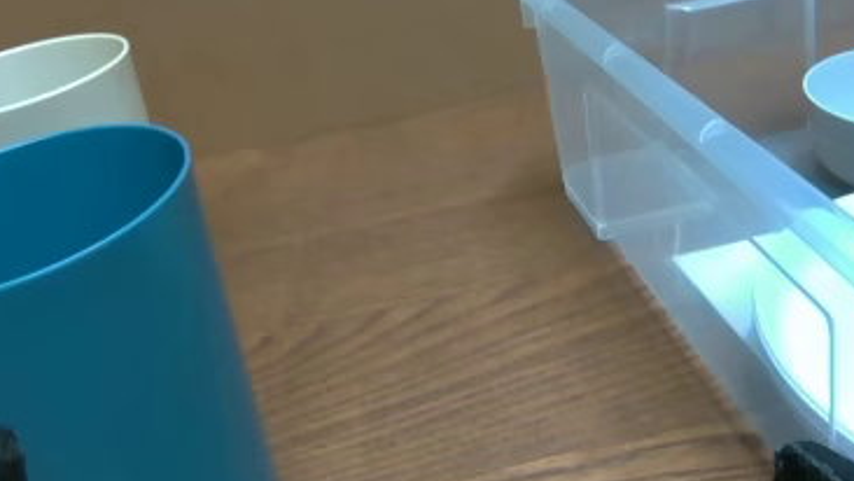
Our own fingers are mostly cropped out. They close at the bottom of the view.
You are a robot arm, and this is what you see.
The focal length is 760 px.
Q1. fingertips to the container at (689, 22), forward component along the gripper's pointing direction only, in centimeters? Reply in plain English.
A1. The forward offset of the container at (689, 22) from the gripper's fingertips along the tool axis is 38.2 centimeters.

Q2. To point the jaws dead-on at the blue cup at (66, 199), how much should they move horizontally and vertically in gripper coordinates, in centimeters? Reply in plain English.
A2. To line the gripper up with the blue cup at (66, 199) in its own frame, it should move 10.7 centimeters left and 3.3 centimeters down.

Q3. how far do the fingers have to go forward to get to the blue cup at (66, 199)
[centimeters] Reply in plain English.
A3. The axial distance from the jaws to the blue cup at (66, 199) is 14.3 centimeters.

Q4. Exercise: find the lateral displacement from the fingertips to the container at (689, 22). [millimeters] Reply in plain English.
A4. To line the gripper up with the container at (689, 22), it needs to move 169 millimeters right.

